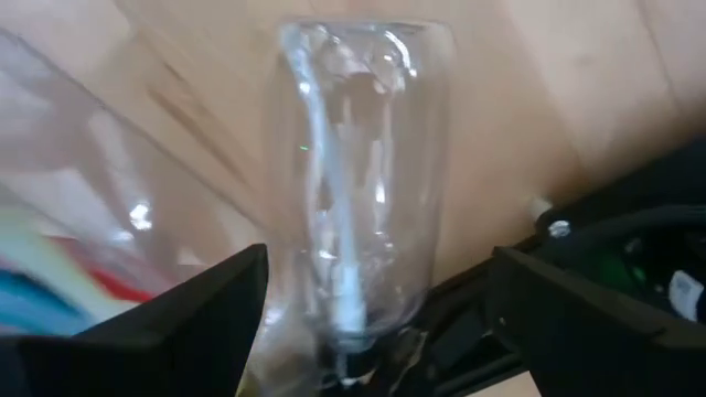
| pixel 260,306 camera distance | 9 cm. |
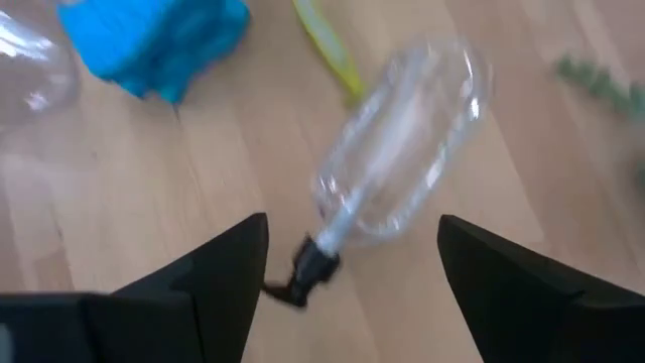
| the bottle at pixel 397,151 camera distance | 20 cm. |
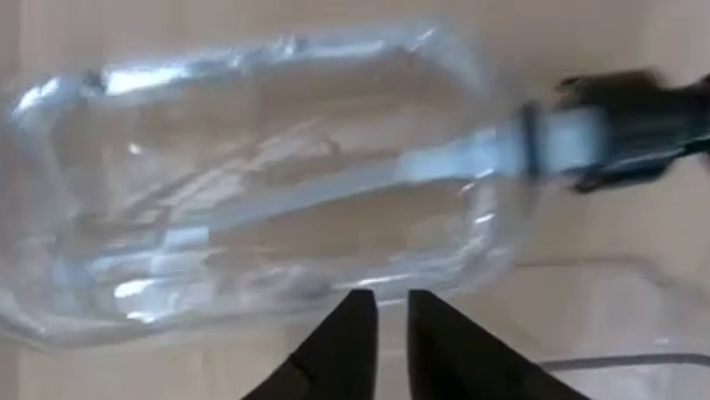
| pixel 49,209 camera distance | 18 cm. |
